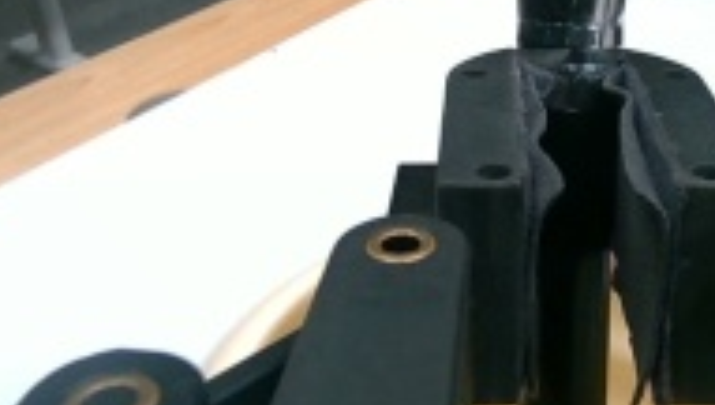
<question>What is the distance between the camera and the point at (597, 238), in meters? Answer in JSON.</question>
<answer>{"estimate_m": 0.097}</answer>
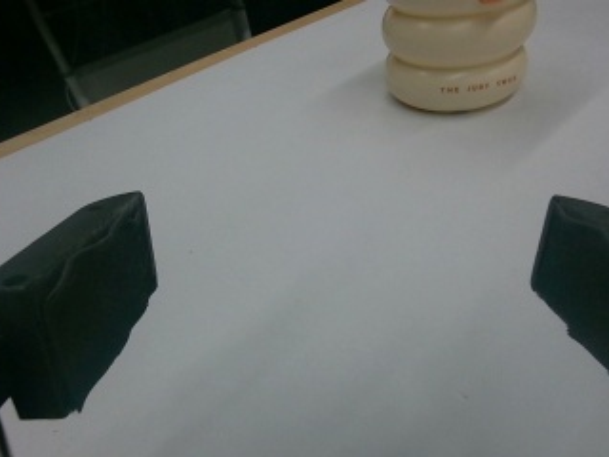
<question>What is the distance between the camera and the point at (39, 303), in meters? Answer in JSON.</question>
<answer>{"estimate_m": 0.062}</answer>
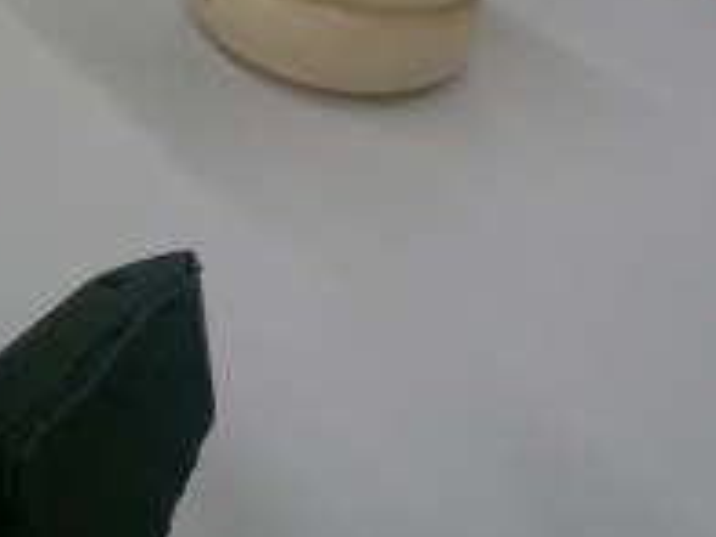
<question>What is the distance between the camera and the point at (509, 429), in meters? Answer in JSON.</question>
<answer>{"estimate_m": 0.184}</answer>
